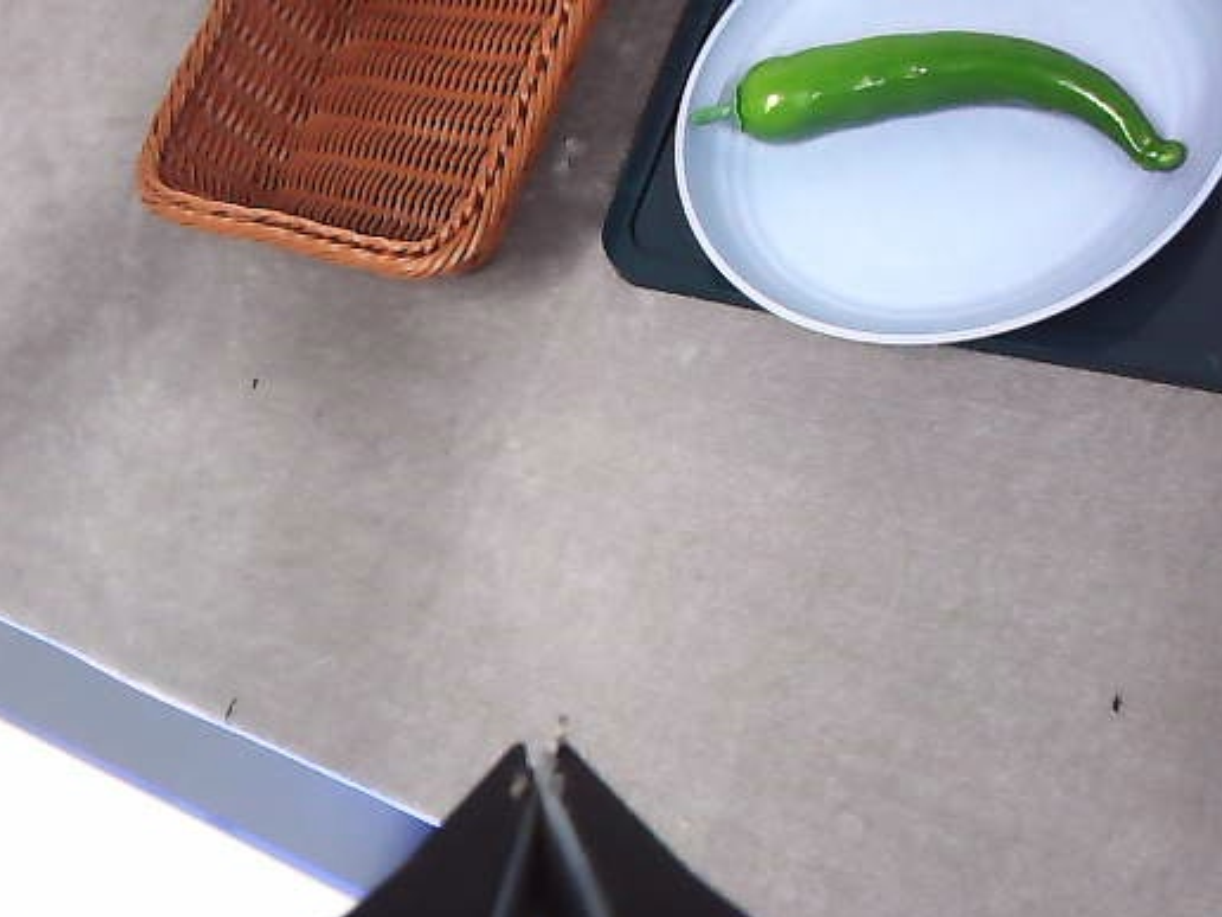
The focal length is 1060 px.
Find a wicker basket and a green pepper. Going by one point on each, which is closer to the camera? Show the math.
Wicker basket: pixel (349, 131), depth ≈ 52.1 cm
Green pepper: pixel (865, 81), depth ≈ 40.2 cm
Comparison: 40.2 < 52.1
Answer: green pepper
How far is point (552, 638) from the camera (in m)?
0.426
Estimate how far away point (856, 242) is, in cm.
41.8
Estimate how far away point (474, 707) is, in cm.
43.0
